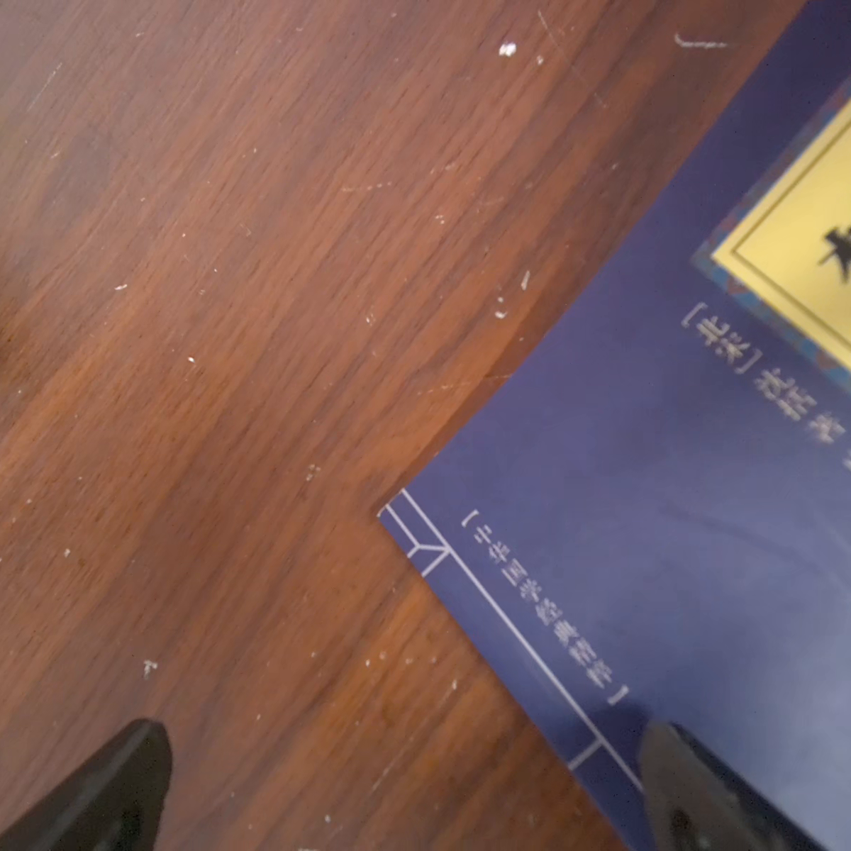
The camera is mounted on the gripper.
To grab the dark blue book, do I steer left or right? right
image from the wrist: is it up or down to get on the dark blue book up
